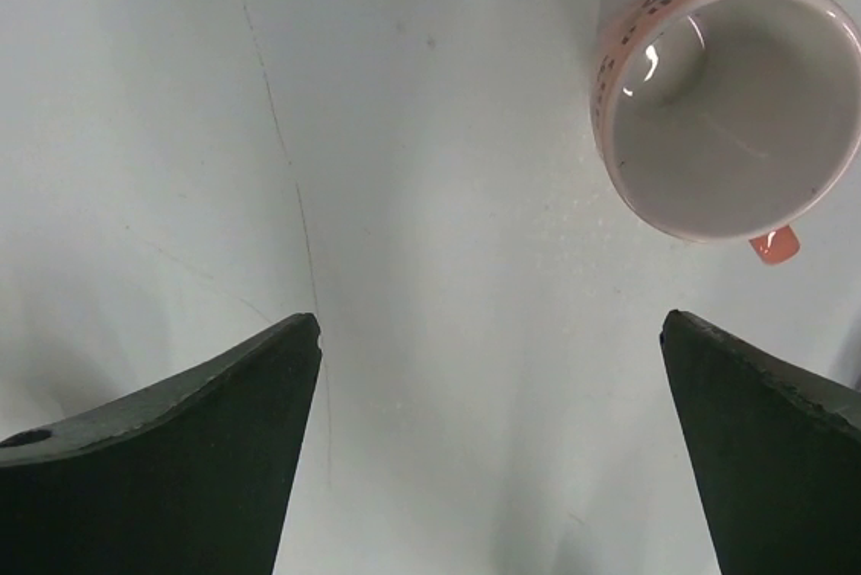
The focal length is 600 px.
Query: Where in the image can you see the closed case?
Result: can't see any closed case
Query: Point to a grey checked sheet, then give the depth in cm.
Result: not visible
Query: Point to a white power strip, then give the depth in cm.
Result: not in frame
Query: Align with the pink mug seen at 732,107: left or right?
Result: right
